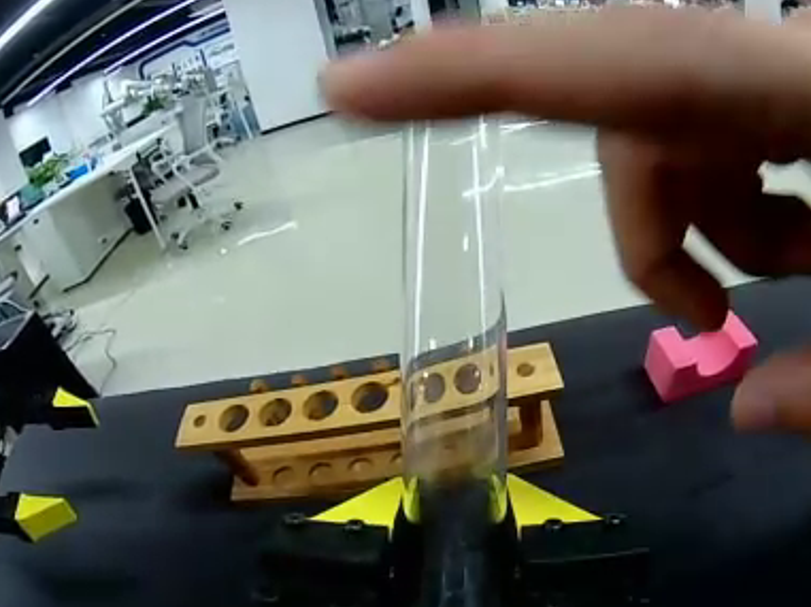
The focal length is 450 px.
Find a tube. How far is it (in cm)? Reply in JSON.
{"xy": [456, 301], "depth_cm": 10.6}
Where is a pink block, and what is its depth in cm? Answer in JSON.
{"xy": [682, 365], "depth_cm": 28.5}
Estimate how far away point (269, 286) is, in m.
2.04
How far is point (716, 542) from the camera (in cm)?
21.9
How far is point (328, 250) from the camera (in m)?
2.21
